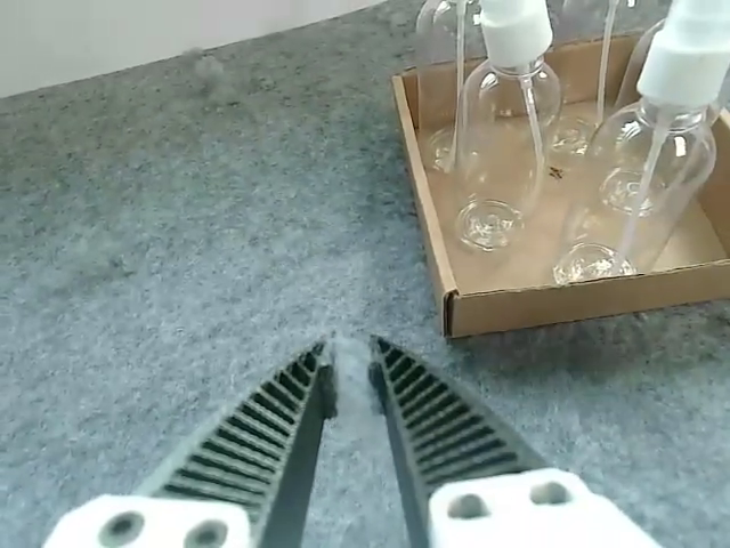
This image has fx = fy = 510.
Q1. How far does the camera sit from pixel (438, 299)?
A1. 23.8 cm.

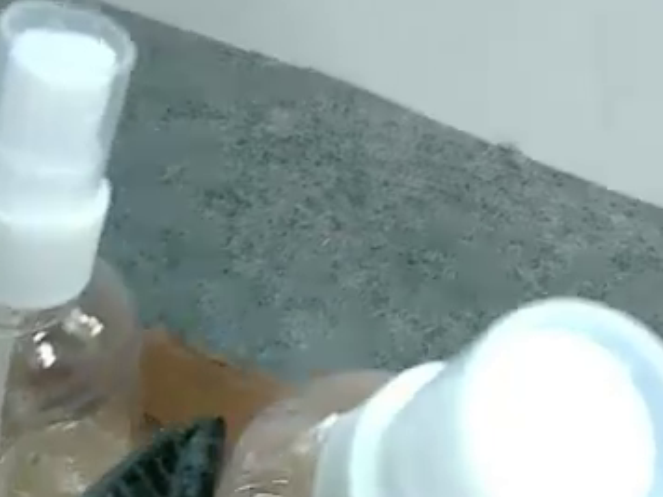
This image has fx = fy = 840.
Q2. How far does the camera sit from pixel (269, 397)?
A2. 20.6 cm.

